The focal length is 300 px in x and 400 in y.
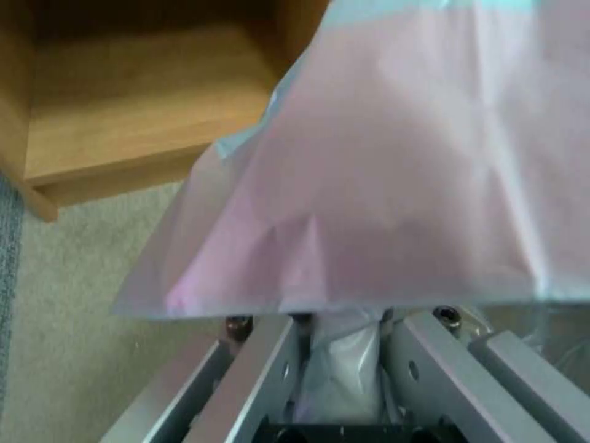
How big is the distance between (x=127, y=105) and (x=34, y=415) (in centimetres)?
30.5

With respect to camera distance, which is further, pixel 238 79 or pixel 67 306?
pixel 238 79

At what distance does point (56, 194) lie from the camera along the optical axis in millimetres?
404

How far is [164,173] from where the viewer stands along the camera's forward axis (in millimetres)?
445

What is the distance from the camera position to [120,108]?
42.5 cm

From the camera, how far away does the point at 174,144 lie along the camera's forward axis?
41.3cm

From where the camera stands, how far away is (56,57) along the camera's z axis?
44.7 cm

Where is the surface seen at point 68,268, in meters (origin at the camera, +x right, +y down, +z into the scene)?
(-0.299, 0.047, 0.396)

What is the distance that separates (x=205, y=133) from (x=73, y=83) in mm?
201

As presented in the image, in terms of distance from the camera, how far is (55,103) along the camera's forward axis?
413mm

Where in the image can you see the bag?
[394,184]

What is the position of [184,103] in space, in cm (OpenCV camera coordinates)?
(-16.2, -12.9, 44.3)

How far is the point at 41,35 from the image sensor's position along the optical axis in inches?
18.09

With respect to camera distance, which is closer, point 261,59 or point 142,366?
point 142,366

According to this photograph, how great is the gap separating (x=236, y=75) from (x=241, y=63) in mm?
26

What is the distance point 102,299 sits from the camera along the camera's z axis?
388 millimetres

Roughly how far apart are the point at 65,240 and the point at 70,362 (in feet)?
0.417
